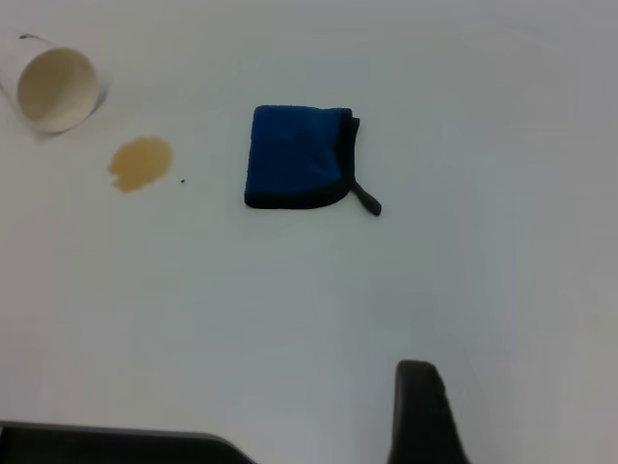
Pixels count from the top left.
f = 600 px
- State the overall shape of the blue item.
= It is roughly square.
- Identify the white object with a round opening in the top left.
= It looks like a cup lying on its side.
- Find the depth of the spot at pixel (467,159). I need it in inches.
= 23.5
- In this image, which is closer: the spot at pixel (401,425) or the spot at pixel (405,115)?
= spot at pixel (401,425)
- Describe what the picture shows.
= A folded dark blue cloth lies on a white surface near a brownish-yellow patch and a white cup lying on its side, with dark gripper parts at the bottom edge.
